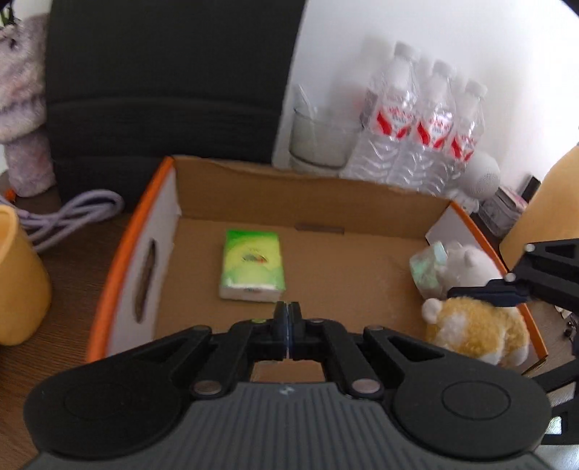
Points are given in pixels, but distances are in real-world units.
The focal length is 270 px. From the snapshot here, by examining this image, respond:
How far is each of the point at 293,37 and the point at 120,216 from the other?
0.25 meters

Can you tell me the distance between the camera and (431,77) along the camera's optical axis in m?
0.27

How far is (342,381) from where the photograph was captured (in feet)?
0.21

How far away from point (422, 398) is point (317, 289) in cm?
19.6

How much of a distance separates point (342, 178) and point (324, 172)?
0.163 feet

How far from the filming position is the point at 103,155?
0.733 ft

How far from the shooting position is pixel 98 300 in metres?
0.18

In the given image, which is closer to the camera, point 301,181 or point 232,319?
point 232,319

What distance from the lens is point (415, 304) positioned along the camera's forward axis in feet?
0.84

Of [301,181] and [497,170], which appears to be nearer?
[301,181]

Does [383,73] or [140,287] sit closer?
[140,287]

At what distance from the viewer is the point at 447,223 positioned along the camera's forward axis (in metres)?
0.30

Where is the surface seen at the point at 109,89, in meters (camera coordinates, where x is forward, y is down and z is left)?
(0.181, -0.142, 0.166)

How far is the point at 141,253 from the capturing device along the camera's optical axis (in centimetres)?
16.0

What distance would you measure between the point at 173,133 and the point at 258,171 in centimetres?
9.0

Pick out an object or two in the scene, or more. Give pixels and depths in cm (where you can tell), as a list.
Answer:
- white figurine (466, 268)
- green tissue pack (251, 268): 22.1 cm
- cardboard box (289, 188): 26.4 cm

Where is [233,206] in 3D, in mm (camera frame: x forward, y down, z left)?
(272, -36, 56)

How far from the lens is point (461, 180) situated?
0.37m
